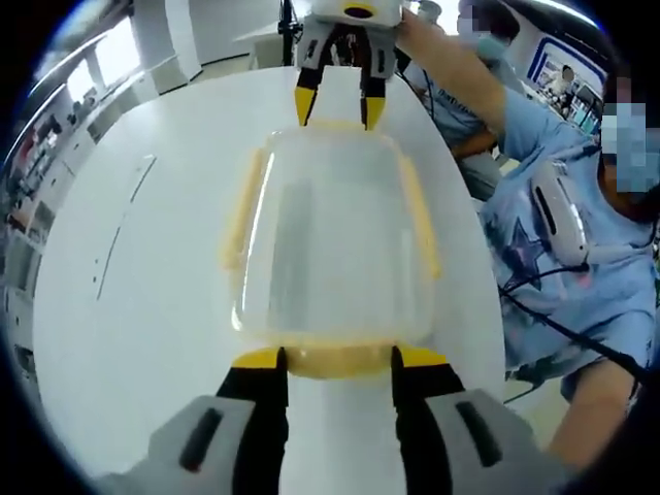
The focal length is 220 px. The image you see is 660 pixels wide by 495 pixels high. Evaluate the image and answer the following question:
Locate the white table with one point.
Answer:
[144,268]

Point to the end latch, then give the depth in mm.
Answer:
[340, 363], 108 mm

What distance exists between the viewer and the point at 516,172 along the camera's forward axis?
0.28 m

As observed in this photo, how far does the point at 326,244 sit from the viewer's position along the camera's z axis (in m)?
0.22

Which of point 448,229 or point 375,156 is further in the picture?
point 375,156

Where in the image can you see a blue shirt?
(557, 258)

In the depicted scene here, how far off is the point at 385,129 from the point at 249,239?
0.28m

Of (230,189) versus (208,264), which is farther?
(230,189)

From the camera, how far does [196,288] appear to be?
0.19 meters

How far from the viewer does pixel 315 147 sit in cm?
28.7

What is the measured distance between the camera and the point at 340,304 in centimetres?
19.2

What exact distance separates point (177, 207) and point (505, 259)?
49.9 cm

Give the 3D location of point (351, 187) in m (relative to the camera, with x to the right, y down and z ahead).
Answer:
(0.019, -0.071, 0.255)

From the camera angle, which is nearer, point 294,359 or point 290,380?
point 294,359

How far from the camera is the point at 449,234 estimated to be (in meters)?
0.23

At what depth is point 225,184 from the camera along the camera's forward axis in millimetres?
253

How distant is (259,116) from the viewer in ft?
1.09

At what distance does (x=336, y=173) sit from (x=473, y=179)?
62.4 cm

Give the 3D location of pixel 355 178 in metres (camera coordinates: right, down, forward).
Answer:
(0.025, -0.084, 0.262)

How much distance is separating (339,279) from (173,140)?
1.391 ft
